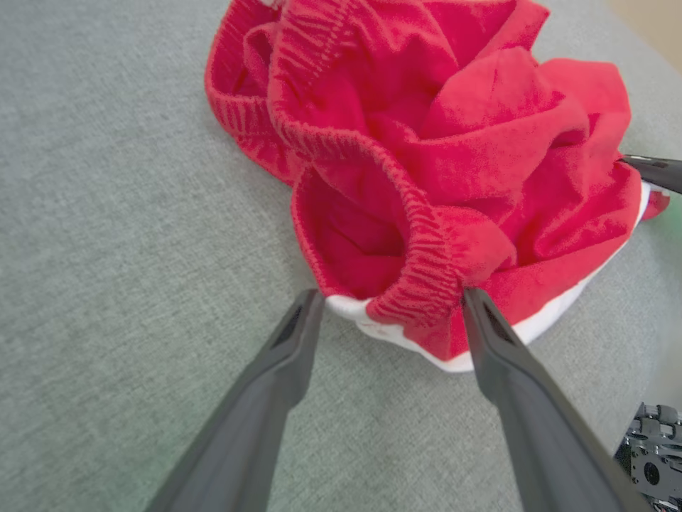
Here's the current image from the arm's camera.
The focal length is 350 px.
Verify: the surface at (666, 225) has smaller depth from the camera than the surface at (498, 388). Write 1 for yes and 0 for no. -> 0
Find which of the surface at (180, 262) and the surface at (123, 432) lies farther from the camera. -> The surface at (180, 262)
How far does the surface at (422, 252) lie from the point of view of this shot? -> Approximately 91 mm
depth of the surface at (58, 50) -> Approximately 163 mm
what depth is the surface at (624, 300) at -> Approximately 178 mm
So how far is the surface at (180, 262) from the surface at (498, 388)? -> Approximately 107 mm
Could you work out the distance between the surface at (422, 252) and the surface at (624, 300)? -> Approximately 168 mm
